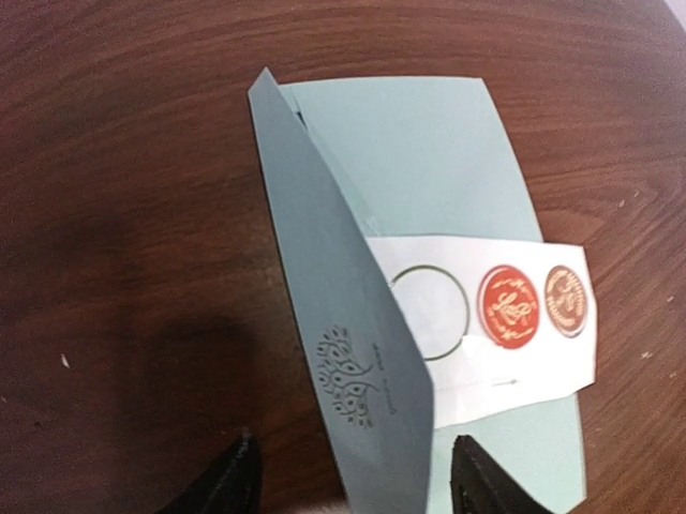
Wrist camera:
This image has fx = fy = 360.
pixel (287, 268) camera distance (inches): 4.7
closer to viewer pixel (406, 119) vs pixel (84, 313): pixel (84, 313)
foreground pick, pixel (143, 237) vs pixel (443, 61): pixel (143, 237)
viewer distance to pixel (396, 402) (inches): 3.2
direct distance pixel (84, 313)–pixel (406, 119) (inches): 5.8
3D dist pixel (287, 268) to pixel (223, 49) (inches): 4.0
